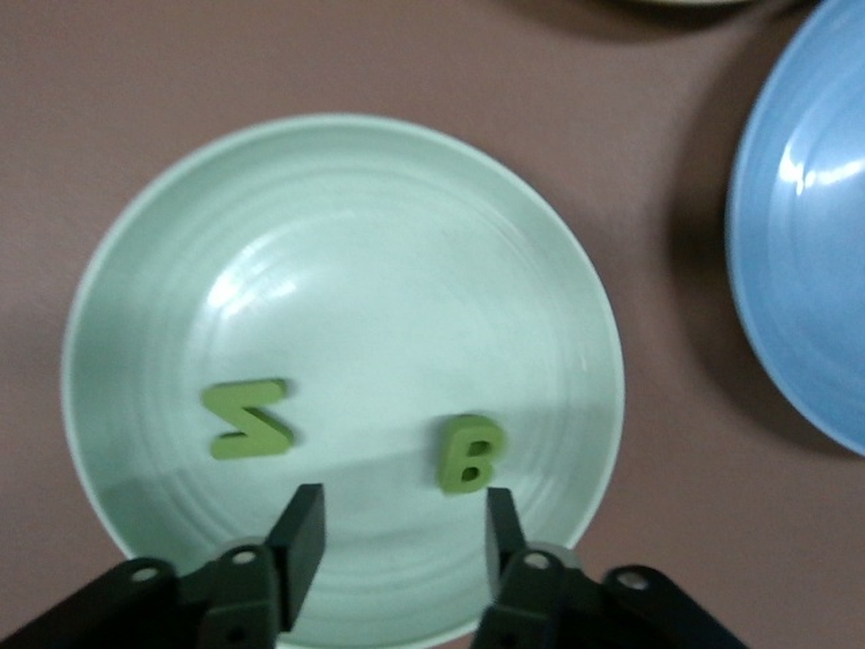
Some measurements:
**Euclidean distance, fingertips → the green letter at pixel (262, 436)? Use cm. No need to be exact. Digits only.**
7

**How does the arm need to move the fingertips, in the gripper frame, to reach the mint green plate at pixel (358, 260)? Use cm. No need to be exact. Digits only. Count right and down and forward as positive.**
-2, -9, 4

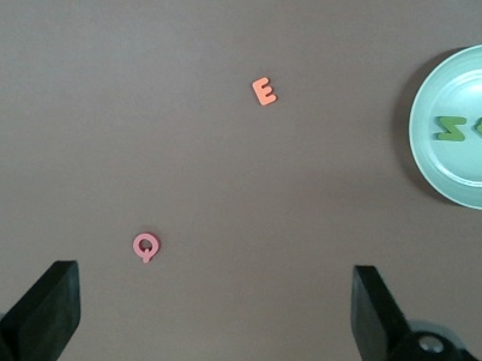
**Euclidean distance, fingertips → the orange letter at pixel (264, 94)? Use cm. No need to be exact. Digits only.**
42

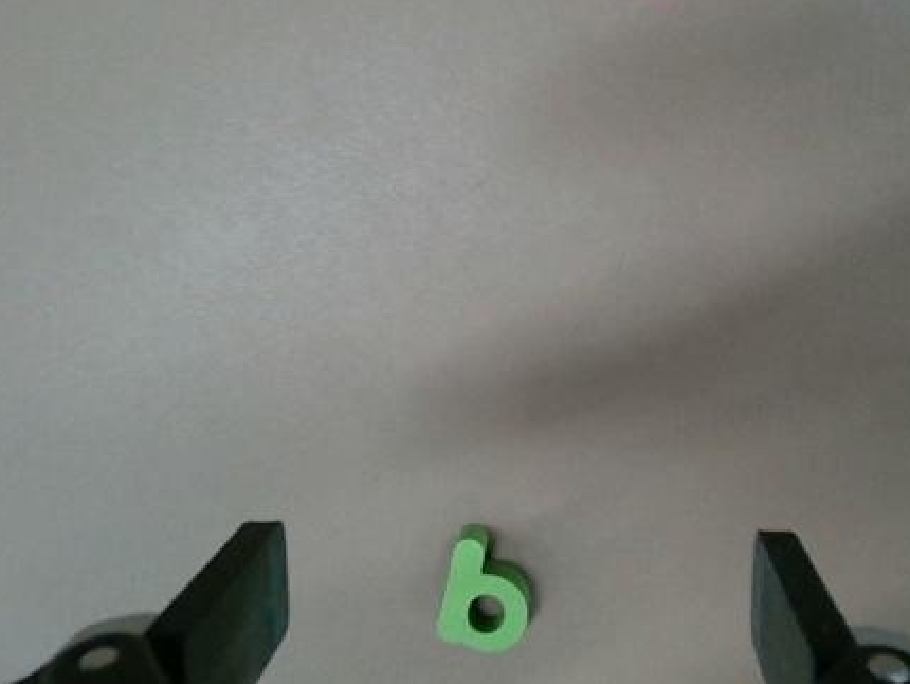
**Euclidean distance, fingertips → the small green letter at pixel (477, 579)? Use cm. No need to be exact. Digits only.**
7

